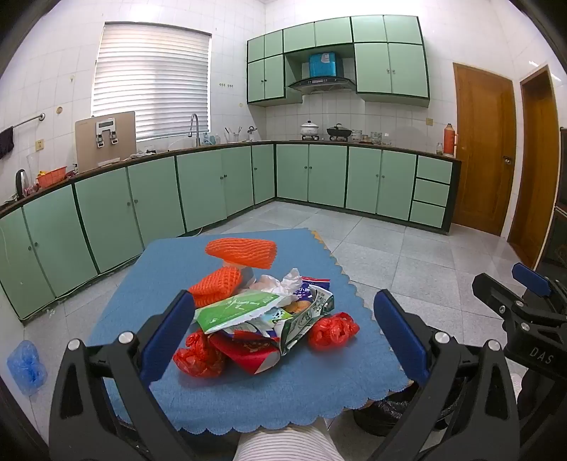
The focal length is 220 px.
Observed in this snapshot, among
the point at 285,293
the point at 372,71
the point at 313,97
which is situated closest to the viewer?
the point at 285,293

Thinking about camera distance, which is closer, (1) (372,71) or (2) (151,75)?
(2) (151,75)

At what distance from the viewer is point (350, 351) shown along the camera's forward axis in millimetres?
281

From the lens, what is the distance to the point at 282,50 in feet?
6.64

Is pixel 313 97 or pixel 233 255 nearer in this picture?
pixel 233 255

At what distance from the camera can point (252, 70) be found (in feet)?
7.70

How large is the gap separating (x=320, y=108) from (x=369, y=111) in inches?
26.08

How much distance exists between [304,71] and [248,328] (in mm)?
3180

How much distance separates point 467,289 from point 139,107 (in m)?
3.04

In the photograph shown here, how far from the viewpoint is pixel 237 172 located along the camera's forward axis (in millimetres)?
2115

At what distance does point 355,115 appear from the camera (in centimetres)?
232.6

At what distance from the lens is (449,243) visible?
1.61m

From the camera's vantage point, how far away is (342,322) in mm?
303

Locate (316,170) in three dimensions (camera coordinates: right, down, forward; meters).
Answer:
(0.352, -0.698, 2.340)

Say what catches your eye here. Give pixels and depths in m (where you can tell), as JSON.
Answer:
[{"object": "blue cloth", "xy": [149, 280], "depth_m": 0.444}, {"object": "striped sleeve", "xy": [284, 443]}]

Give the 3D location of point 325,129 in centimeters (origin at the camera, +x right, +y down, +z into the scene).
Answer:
(52.7, -135.2, 260.1)

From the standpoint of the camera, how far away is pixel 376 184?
203.0 cm

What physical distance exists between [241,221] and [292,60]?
221.1 centimetres
